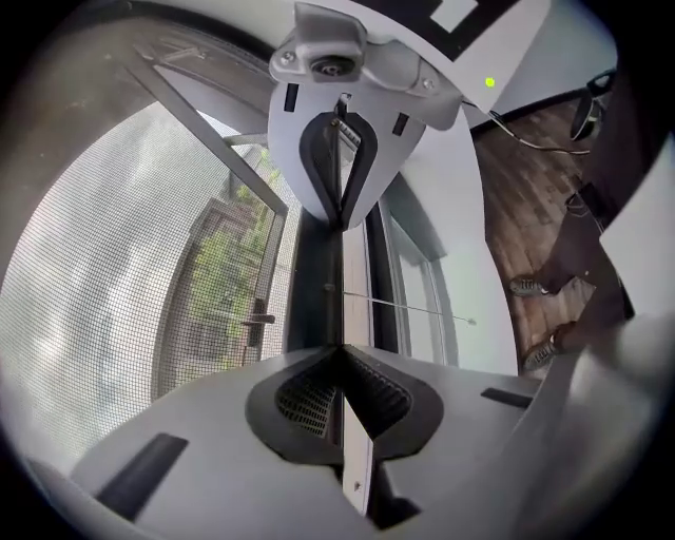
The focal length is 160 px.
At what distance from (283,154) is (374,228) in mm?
187

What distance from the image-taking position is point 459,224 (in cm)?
62.4

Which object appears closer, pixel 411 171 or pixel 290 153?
pixel 290 153

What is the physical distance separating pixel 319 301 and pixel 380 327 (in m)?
0.104

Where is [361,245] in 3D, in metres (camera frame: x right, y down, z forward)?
(0.038, -0.038, 0.246)

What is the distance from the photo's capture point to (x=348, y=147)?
0.345m

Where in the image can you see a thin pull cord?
(422, 310)

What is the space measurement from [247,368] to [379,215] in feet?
0.853

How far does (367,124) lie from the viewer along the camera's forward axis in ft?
0.234

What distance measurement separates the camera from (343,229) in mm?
140

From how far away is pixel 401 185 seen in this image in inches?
19.36

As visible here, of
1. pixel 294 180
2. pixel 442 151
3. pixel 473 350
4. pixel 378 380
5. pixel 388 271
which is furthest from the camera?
pixel 473 350

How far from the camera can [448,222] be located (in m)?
0.621

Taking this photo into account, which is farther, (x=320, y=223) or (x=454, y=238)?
(x=454, y=238)

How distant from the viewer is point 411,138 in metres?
0.074

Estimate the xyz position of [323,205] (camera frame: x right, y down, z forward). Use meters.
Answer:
(-0.010, -0.049, 0.116)

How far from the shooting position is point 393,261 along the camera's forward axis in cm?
22.2

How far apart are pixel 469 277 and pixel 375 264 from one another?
0.868 meters
